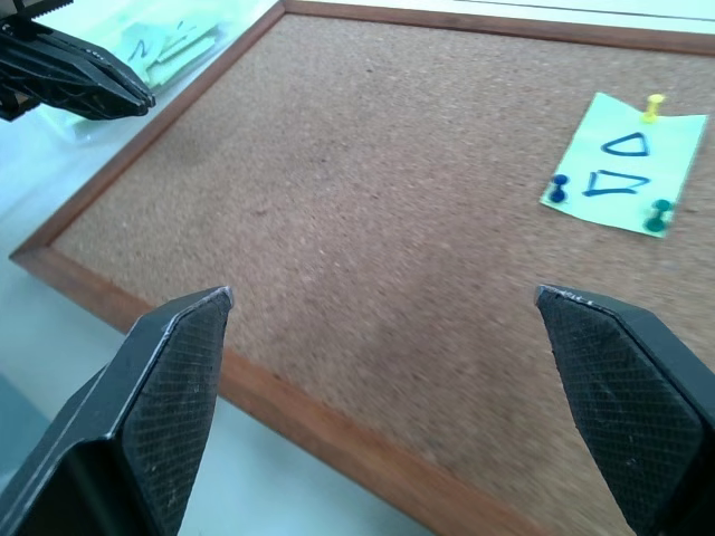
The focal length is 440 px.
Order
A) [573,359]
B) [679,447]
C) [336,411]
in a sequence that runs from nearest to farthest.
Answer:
[679,447]
[573,359]
[336,411]

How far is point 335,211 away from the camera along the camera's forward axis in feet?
0.772

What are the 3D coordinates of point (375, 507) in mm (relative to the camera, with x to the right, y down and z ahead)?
(9, 87, 159)

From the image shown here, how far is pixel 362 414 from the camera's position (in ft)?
0.566

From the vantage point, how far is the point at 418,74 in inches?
11.21

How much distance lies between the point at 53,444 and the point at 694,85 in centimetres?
29.8

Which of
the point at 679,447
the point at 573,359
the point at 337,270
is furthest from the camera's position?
the point at 337,270

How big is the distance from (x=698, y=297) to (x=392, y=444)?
0.129 meters

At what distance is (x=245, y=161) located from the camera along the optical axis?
0.899ft

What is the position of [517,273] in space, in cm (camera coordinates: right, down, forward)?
(7.2, 0.2, 19.1)

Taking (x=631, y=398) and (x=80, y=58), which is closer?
(x=631, y=398)

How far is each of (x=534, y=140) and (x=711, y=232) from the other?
0.090 meters

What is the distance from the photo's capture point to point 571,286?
0.595ft

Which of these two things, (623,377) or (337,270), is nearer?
(623,377)

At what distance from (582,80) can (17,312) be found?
0.350m

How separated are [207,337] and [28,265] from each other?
0.244 m

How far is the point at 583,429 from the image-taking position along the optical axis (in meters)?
0.085

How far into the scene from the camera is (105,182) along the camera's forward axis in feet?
0.963

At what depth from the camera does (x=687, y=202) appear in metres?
0.190

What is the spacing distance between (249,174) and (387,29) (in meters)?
0.158

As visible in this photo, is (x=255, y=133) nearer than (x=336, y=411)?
No

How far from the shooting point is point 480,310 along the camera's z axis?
18.6cm

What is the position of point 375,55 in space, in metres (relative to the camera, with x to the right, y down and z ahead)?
(0.017, -0.149, 0.306)
